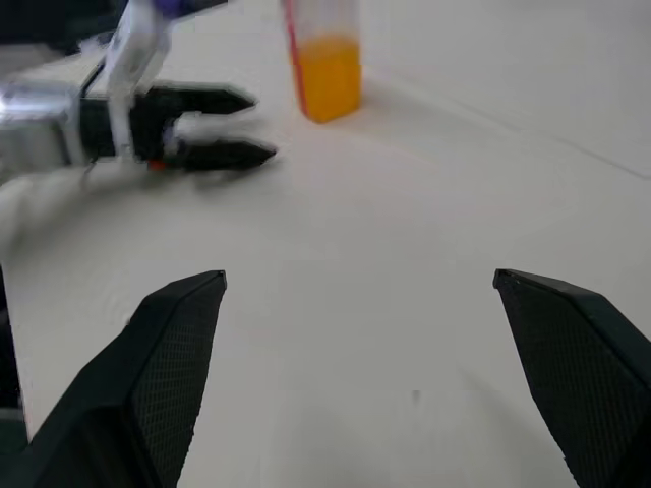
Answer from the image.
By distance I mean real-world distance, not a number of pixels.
(1) Q: distance between the spot at (x=169, y=323) and the spot at (x=38, y=101)? Reply in plain English.
Solution: Close to 0.291m.
(2) As seen in the photo, which lies farther from the camera: the spot at (x=169, y=323) or the spot at (x=627, y=178)? Reply in plain English.
Solution: The spot at (x=627, y=178) is more distant.
(3) How much extra distance from the camera does the spot at (x=51, y=206) have compared with the spot at (x=182, y=420)? Reply in plain English.
Solution: 0.257m behind.
(4) What's the depth of the spot at (x=59, y=146) in this frame? Reply in plain English.
Solution: 0.285m.
(5) How far from the camera would you say the spot at (x=38, y=101) is? Reply in plain English.
Solution: About 0.274m from the camera.
